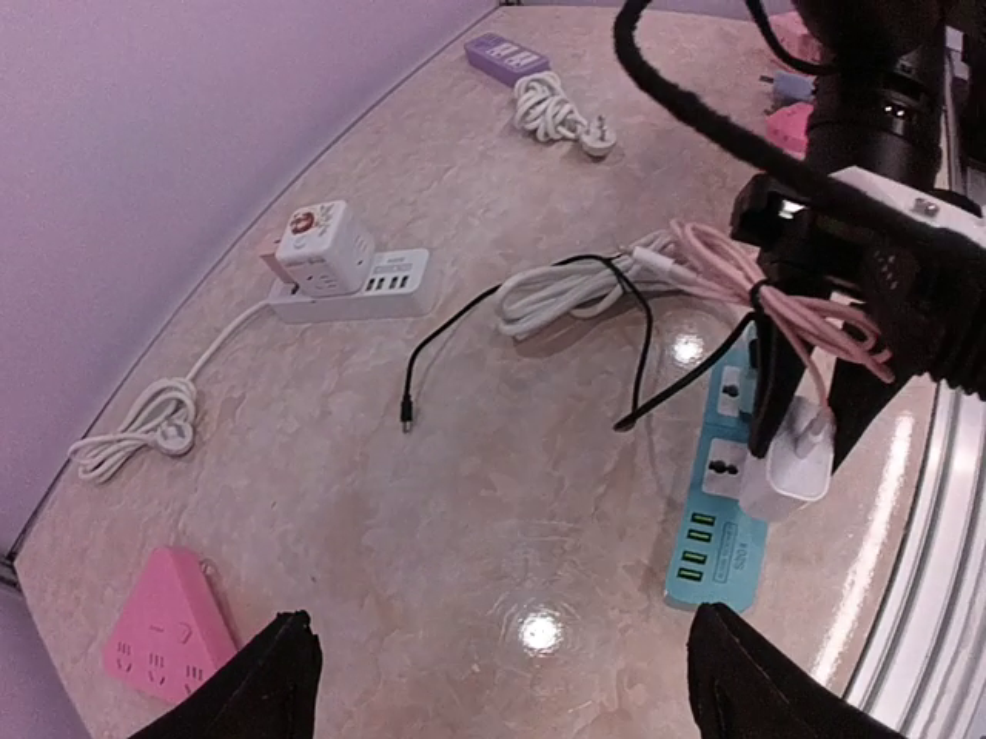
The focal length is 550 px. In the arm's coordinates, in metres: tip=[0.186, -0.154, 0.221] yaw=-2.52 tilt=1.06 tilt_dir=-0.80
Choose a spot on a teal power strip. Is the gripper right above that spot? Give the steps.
Teal power strip: at (717, 561)
Spot straight below the gripper: (601, 668)
Offset right in the picture: about 0.067 m
Offset up in the picture: about 0.048 m
Picture right, in the arm's axes = (cos(yaw), sin(yaw)) = (cos(-2.52), sin(-2.52)) = (-0.813, -0.582)
Picture up, in the arm's axes = (-sin(yaw), cos(yaw)) = (0.582, -0.813)
Move = offset right * picture right + offset up * picture up = 0.067 * (-0.813, -0.582) + 0.048 * (0.582, -0.813) = (-0.027, -0.078) m
Target = tip + move = (0.186, -0.154) + (-0.027, -0.078) = (0.159, -0.232) m
Distance to move = sqrt((-0.027)^2 + (-0.078)^2) = 0.083 m
Lined up (within 0.02 m)? 0.083 >= 0.02, so no
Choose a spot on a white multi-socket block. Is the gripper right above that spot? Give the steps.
White multi-socket block: at (327, 250)
Spot straight below the gripper: (601, 668)
Offset right in the picture: about -0.164 m
Offset up in the picture: about 0.284 m
Picture right, in the arm's axes = (cos(yaw), sin(yaw)) = (cos(-2.52), sin(-2.52)) = (-0.813, -0.582)
Picture up, in the arm's axes = (-sin(yaw), cos(yaw)) = (0.582, -0.813)
Move = offset right * picture right + offset up * picture up = -0.164 * (-0.813, -0.582) + 0.284 * (0.582, -0.813) = (0.299, -0.135) m
Target = tip + move = (0.186, -0.154) + (0.299, -0.135) = (0.485, -0.289) m
Distance to move = sqrt(0.299^2 + (-0.135)^2) = 0.328 m
Lined up (within 0.02 m)? 0.328 >= 0.02, so no
